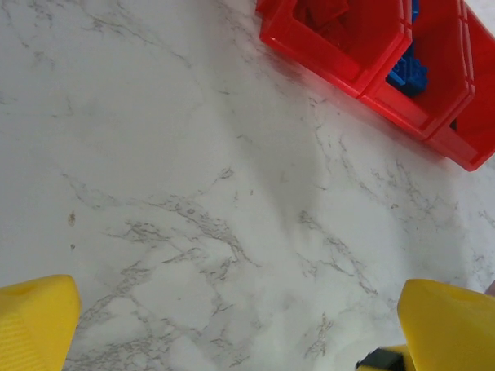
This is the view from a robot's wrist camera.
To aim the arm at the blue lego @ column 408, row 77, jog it 19.3 centimetres right and 1.0 centimetres up.
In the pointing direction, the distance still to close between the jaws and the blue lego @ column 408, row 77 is 32.1 centimetres.
